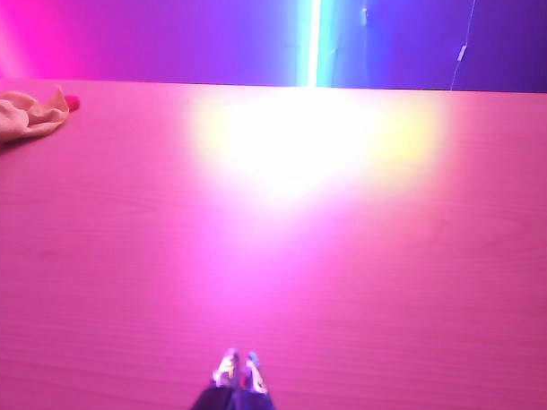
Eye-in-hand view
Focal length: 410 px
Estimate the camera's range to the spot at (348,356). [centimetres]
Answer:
approx. 25.1 centimetres
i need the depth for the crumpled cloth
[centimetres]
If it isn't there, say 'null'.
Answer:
approx. 52.2 centimetres
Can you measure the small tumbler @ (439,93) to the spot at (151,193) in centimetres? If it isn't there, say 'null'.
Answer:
null
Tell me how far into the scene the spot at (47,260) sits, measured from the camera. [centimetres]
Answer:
approx. 33.1 centimetres
